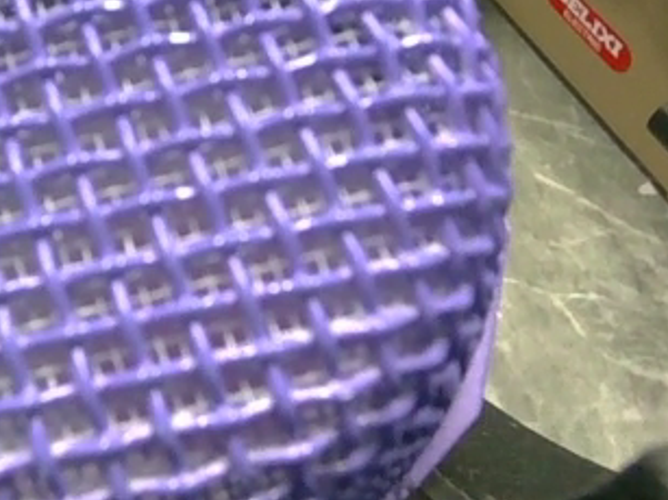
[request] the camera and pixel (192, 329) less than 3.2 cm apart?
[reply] Nope.
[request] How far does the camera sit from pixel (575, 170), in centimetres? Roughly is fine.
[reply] 61 cm.
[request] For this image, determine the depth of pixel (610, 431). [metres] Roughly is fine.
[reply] 0.53 m.
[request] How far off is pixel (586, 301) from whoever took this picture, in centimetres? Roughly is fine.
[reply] 56 cm.
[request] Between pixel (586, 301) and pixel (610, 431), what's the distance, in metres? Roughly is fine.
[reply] 0.08 m.
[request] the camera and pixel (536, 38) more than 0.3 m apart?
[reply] Yep.
